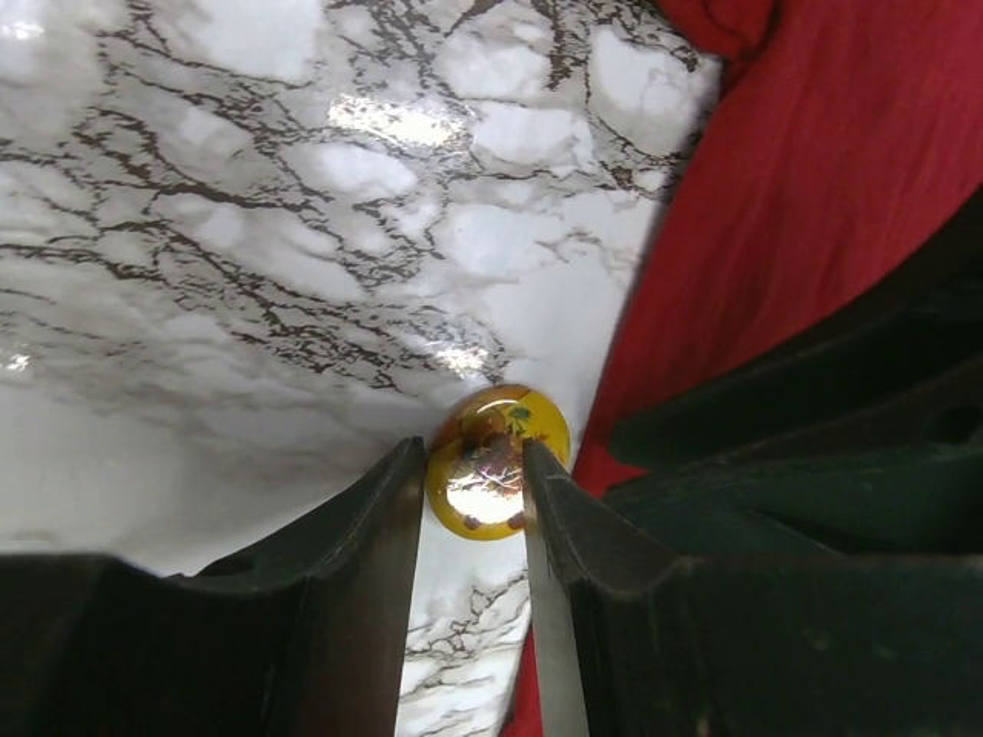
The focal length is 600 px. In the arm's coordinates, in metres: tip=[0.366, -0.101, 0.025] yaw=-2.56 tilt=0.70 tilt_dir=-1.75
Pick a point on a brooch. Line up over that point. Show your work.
Brooch: at (495, 461)
Going straight down, the gripper lands at: (460, 442)
Offset right in the image ≈ 0.009 m
Offset up in the image ≈ -0.006 m
Image right, in the arm's axes = (cos(yaw), sin(yaw)) = (cos(-2.56), sin(-2.56)) = (-0.836, -0.549)
Image up, in the arm's axes = (-sin(yaw), cos(yaw)) = (0.549, -0.836)
Move = offset right × image right + offset up × image up = 0.009 × (-0.836, -0.549) + (-0.006) × (0.549, -0.836) = (-0.011, 0.000) m
Goal = tip + move = (0.366, -0.101) + (-0.011, 0.000) = (0.355, -0.101) m
Distance to move = √((-0.011)² + 0.000²) = 0.011 m
Lined up before the move (within 0.02 m)? 0.011 < 0.02, so yes
